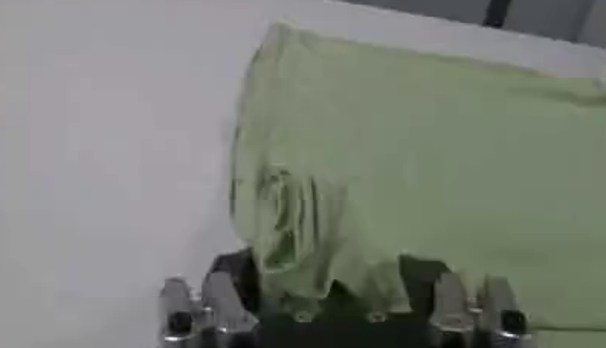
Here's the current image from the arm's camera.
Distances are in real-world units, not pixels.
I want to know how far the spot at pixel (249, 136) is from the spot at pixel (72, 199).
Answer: 10.1 cm.
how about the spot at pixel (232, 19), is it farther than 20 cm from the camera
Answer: Yes.
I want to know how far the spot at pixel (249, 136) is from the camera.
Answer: 29.7 cm.
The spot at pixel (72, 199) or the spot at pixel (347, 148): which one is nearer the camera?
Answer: The spot at pixel (72, 199).
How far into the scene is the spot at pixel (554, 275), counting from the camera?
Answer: 23.1 cm.
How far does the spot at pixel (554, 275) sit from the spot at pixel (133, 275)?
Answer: 18.8 cm.
